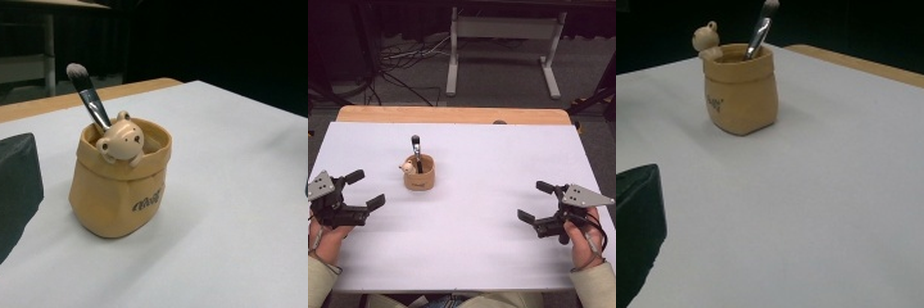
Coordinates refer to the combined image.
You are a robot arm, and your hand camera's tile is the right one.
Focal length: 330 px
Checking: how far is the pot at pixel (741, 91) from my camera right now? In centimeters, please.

Around 32.1 cm

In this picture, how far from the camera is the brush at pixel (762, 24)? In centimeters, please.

Around 34.3 cm

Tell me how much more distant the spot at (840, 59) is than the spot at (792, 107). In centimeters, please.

Around 20.9 cm

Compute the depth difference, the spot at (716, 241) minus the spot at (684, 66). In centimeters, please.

Around -35.8 cm

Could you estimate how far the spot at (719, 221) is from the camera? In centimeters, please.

Around 23.6 cm

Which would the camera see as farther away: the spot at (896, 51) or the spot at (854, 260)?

The spot at (896, 51)

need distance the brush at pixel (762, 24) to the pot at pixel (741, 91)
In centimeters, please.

Around 7.9 cm

